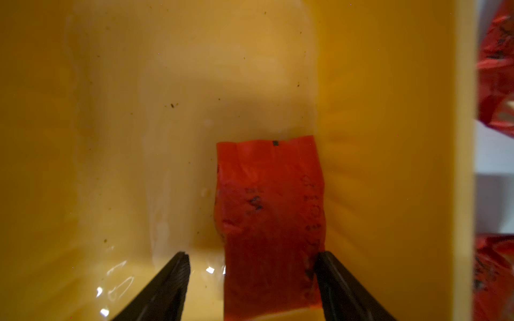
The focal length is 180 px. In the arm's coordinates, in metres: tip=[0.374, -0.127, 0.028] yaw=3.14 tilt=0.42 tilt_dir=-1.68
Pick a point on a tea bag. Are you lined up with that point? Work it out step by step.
Tea bag: pixel (269, 208)
Going straight down, the gripper lands at: (254, 258)
Offset right in the picture ≈ 0.007 m
Offset up in the picture ≈ 0.030 m
Picture right, in the arm's axes = (cos(yaw), sin(yaw)) = (cos(3.14), sin(3.14)) = (-1.000, 0.002)
Picture up, in the arm's axes = (-sin(yaw), cos(yaw)) = (-0.002, -1.000)
Move = offset right × picture right + offset up × picture up = 0.007 × (-1.000, 0.002) + 0.030 × (-0.002, -1.000) = (-0.007, -0.030) m
Goal = tip + move = (0.374, -0.127) + (-0.007, -0.030) = (0.367, -0.157) m
Distance to move = √((-0.007)² + (-0.030)²) = 0.031 m
Lined up (within 0.02 m)? 0.031 ≥ 0.02, so no
